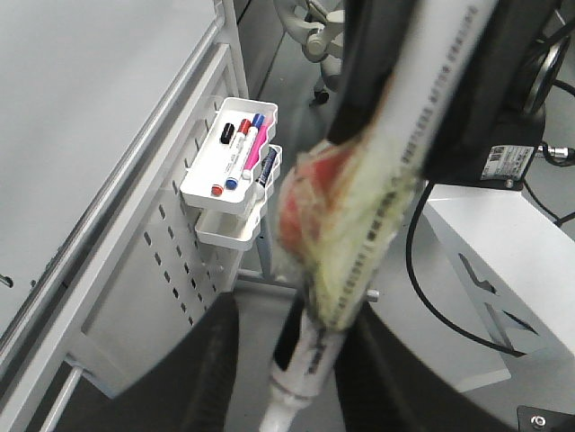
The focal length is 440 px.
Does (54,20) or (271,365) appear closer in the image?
(271,365)

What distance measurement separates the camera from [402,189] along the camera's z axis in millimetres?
89

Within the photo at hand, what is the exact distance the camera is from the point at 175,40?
0.504m

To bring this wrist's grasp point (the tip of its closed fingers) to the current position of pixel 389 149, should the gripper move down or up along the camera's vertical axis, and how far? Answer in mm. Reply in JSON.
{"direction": "up", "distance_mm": 42}

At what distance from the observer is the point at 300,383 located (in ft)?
0.343

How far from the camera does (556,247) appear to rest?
44.6 cm

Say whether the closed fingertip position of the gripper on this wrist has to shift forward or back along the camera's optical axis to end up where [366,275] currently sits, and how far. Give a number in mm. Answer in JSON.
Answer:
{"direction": "back", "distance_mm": 21}

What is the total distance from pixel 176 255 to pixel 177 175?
0.345 ft

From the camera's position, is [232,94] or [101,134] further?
[232,94]

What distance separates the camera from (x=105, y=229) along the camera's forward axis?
417mm

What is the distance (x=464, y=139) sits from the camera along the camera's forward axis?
0.272 ft

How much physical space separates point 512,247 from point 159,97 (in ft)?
1.316

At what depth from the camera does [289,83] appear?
2020 millimetres

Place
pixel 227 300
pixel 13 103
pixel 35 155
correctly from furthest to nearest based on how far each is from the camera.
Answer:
pixel 35 155 → pixel 13 103 → pixel 227 300

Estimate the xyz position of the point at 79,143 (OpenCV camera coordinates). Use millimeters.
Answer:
(-170, -44, 364)

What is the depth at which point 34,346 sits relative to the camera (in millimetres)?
346

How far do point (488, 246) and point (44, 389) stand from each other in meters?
0.424

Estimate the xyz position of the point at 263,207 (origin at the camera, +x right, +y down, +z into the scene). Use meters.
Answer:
(-0.037, 0.014, 0.665)

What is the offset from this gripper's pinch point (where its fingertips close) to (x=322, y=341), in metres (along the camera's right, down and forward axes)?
(0.008, 0.000, -0.015)

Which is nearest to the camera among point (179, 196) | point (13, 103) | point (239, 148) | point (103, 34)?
point (13, 103)

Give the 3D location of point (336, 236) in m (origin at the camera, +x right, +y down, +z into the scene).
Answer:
(0.010, 0.008, 0.094)

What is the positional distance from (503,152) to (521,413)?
0.233 metres

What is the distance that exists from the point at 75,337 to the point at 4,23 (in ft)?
0.818

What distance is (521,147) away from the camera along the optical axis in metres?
0.432

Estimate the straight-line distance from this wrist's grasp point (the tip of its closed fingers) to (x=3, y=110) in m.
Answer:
0.265

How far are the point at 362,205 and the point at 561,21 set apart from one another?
15.71 inches

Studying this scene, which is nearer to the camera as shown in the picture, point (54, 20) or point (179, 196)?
point (54, 20)
